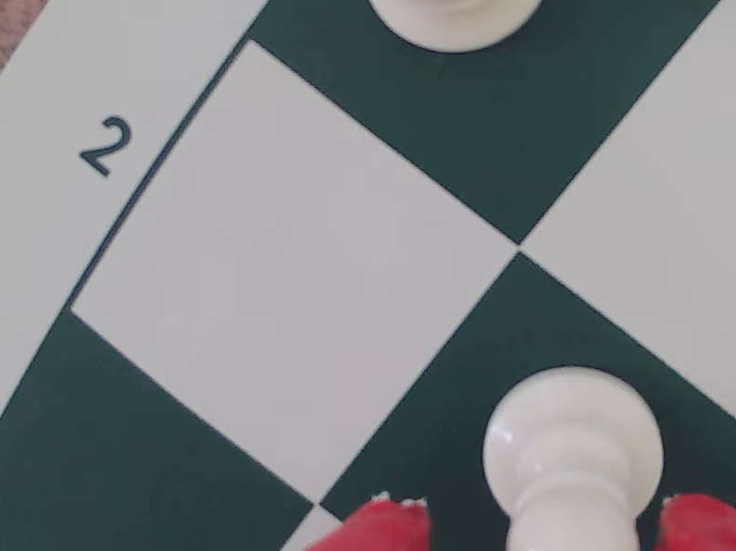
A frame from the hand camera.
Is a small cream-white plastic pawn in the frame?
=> Yes
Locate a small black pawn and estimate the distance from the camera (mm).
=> Can't see any small black pawn
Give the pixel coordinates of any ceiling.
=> Not in frame
